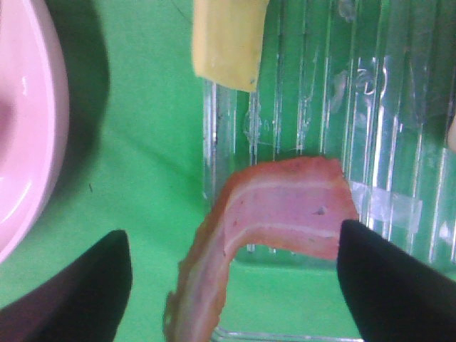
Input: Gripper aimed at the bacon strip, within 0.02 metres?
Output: no
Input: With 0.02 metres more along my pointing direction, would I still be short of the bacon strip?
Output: yes
